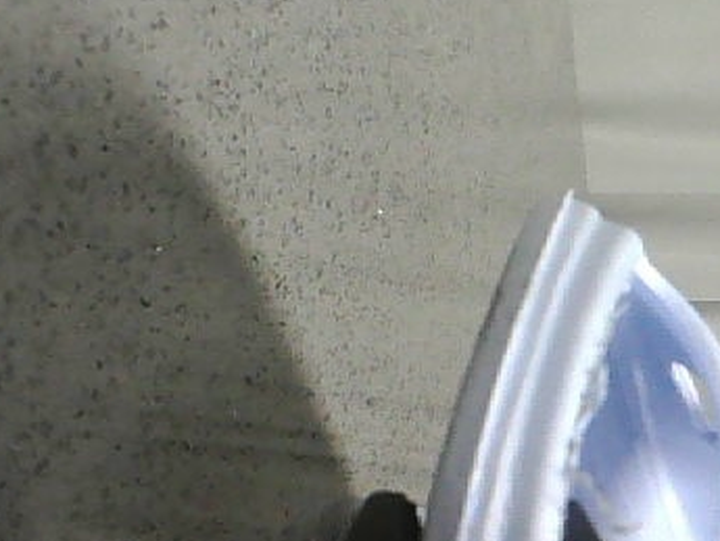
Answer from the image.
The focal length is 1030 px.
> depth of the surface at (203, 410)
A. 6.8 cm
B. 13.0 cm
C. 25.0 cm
C. 25.0 cm
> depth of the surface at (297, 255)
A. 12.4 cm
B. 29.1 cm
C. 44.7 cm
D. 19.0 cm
B. 29.1 cm
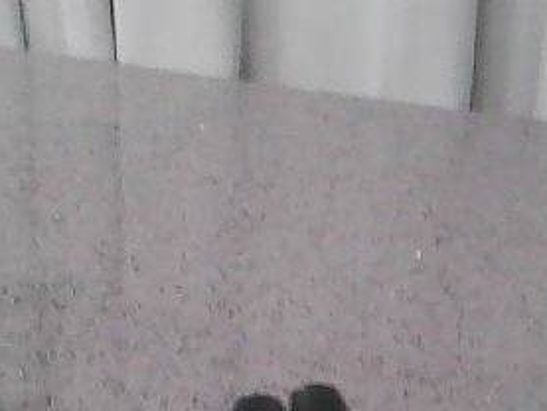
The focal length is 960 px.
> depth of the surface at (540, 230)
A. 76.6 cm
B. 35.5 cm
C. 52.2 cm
C. 52.2 cm
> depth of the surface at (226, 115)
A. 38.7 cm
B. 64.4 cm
B. 64.4 cm
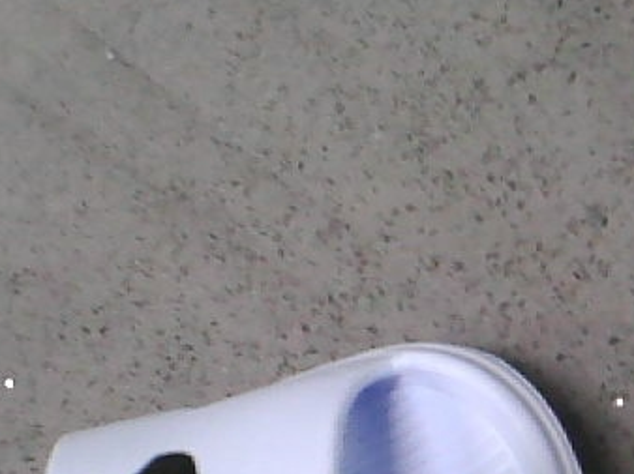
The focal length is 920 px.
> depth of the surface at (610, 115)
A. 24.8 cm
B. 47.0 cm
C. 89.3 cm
A. 24.8 cm
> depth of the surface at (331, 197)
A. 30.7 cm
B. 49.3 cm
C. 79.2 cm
A. 30.7 cm
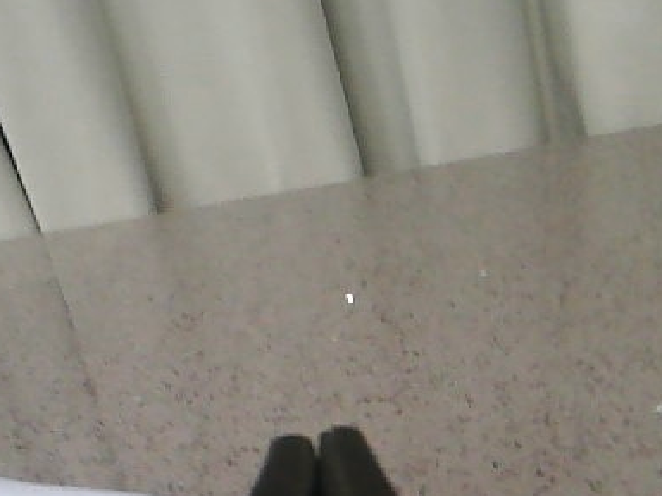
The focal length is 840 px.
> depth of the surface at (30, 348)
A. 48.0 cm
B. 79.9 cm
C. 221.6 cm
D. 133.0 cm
A. 48.0 cm
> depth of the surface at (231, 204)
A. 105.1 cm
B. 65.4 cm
B. 65.4 cm
